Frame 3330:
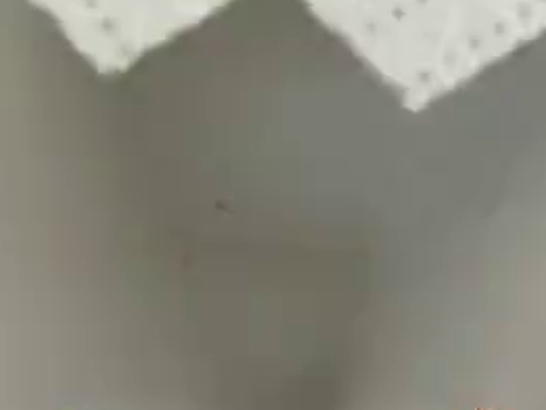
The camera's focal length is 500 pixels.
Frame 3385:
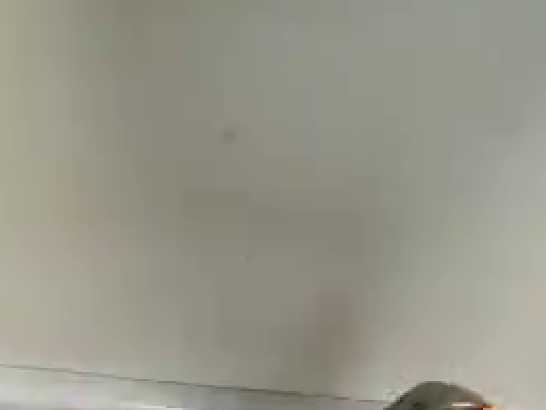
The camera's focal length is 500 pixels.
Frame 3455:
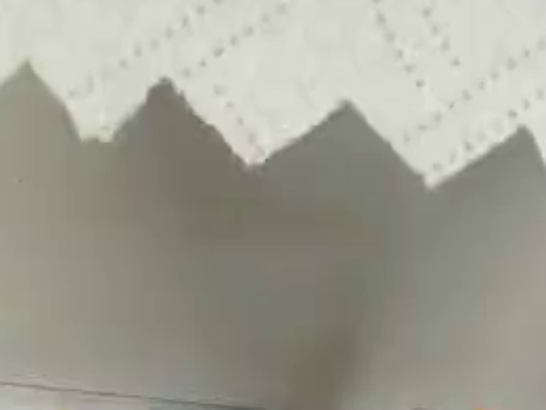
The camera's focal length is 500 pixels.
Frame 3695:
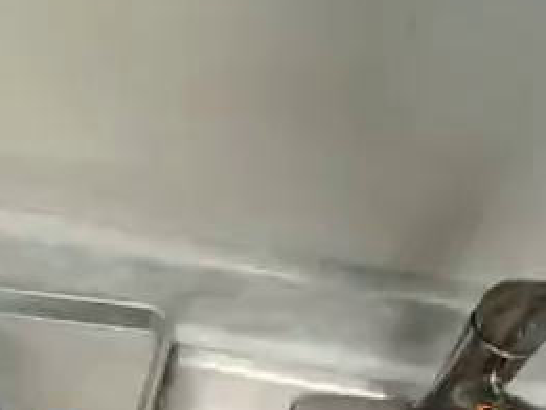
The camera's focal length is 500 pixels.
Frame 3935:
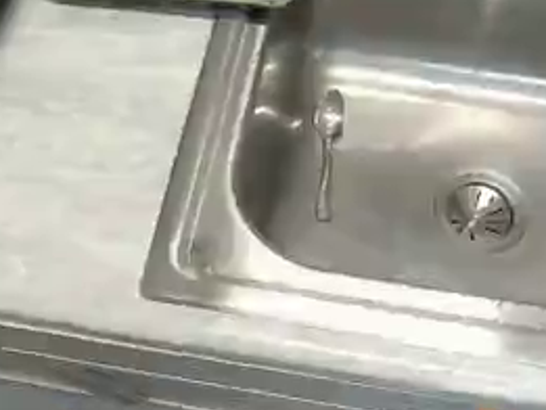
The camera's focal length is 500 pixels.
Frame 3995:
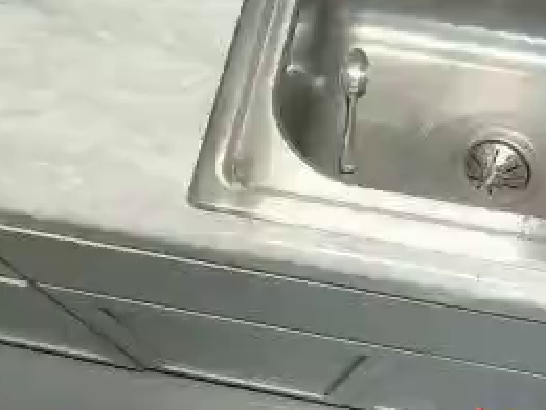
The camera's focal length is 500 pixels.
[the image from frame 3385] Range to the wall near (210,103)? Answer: 0.264m, roughly.
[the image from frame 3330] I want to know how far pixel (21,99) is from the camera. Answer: Depth: 0.257m.
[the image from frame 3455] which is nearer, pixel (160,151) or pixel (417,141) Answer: I'd say pixel (417,141).
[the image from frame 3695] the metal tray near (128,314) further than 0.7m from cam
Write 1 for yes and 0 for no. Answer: 0
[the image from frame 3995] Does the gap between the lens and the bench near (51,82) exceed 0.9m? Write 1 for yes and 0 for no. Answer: 0
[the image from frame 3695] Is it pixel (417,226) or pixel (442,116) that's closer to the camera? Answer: pixel (442,116)
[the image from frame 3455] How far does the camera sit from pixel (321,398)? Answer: About 0.393m.
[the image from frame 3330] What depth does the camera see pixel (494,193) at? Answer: 0.271m.
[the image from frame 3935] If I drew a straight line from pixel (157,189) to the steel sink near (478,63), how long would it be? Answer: Roughly 0.458m in a straight line.
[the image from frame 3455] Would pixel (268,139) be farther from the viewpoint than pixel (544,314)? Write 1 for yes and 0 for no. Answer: 0
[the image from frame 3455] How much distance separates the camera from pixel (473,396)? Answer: Somewhere near 0.386m.
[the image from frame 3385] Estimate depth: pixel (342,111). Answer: 0.264m or so.
